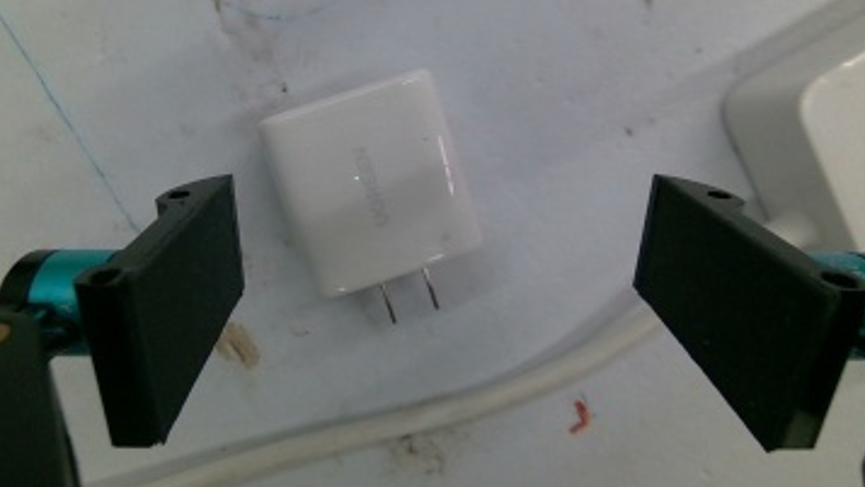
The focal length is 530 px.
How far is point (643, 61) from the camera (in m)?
0.158
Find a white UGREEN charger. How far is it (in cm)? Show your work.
Location: (362, 158)
Opposite edges: (342, 96), (399, 274)
Span in pixels = sqrt((399 - 342)^2 + (274 - 96)^2) = 187 px
Real span: about 5.2 cm
Distance from the camera = focal length * real span / span in pixels = 530 * 5.2 / 187 = 14.7 cm
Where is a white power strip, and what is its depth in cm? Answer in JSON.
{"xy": [815, 112], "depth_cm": 13.1}
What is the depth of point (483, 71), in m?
0.157
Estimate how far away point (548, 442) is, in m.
0.170
